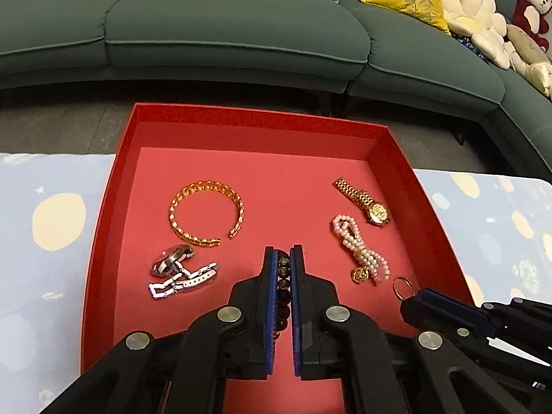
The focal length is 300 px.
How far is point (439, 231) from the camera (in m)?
0.207
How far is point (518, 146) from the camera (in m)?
0.876
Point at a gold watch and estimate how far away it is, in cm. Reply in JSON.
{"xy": [376, 212], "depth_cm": 25.4}
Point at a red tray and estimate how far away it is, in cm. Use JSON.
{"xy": [283, 161], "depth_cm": 28.0}
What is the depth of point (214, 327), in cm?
7.2
